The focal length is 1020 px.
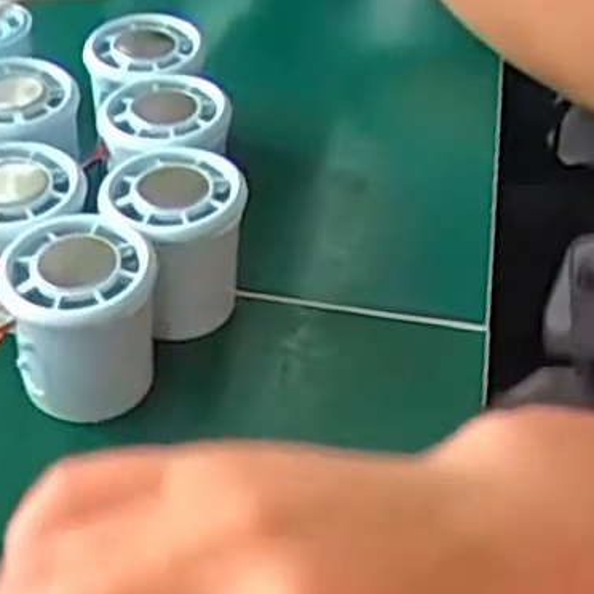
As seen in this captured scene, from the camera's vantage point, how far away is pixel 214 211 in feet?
1.282

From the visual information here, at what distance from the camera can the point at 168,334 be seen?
1.369ft

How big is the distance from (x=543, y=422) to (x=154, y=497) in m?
0.107

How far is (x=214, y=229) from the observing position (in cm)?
39.1

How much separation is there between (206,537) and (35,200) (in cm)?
22.5

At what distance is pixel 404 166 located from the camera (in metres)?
0.780

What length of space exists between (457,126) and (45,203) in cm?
42.0

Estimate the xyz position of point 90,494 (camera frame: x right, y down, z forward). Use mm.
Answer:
(-46, 43, 220)

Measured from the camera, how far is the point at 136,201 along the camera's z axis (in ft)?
1.285

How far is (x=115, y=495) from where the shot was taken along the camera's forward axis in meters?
0.218

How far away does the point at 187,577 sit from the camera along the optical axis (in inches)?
7.50

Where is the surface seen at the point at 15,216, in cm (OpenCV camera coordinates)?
(-10.8, -3.1, 38.3)

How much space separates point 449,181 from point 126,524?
23.20 inches

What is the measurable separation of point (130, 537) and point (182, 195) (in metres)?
0.220

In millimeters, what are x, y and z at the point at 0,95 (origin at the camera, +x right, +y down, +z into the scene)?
(-131, -89, 446)

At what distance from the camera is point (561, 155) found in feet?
2.580

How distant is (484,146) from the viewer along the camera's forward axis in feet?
2.419
